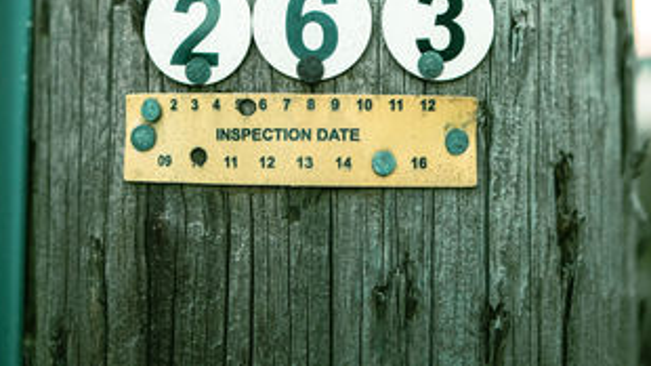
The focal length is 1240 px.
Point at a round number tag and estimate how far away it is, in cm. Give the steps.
Location: (311, 22)
Edges: (255, 22), (370, 24)
Size in the image = sqrt((370 - 255)^2 + (24 - 22)^2) = 115 px
Physical size ≈ 4.8 cm
Distance = focal length * physical size / size in the image = 1240 * 4.8 / 115 = 51.8 cm
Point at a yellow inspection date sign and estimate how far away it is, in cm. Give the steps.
Location: (301, 139)
Edges: (124, 139), (473, 144)
Size in the image = sqrt((473 - 124)^2 + (144 - 139)^2) = 349 px
Physical size ≈ 14.4 cm
Distance = focal length * physical size / size in the image = 1240 * 14.4 / 349 = 51.2 cm
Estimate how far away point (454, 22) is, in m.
0.517
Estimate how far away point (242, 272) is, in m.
0.516
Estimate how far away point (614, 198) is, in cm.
54.9
